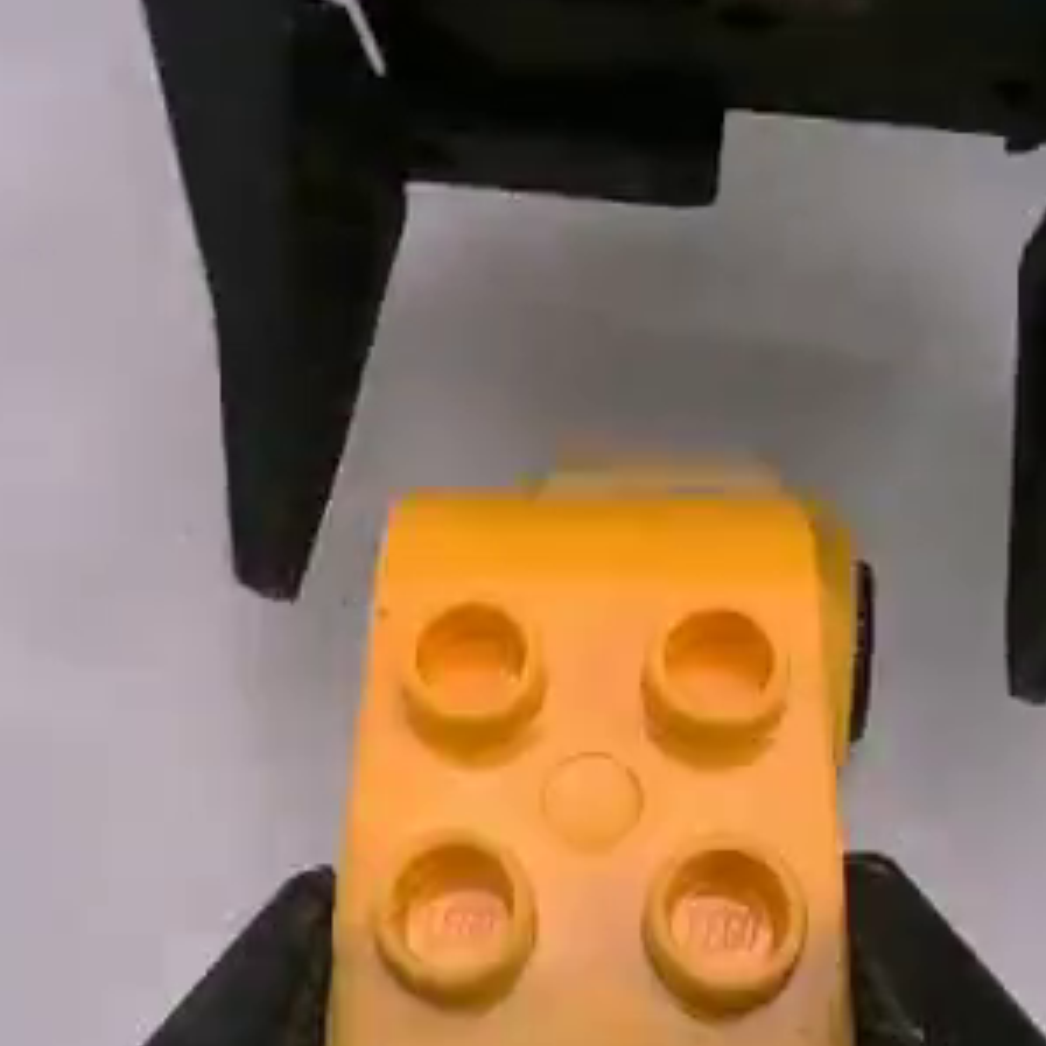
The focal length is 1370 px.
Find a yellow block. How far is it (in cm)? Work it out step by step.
Position in the image: (592, 998)
Edges: (341, 876), (841, 876)
Span in pixels = 841 − 341 = 500 px
Real span ≈ 3.2 cm
Depth = focal length × real span ÷ span in pixels = 1370 × 3.2 ÷ 500 = 8.8 cm
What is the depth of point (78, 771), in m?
0.209
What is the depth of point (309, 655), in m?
0.220
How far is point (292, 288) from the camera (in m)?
0.165
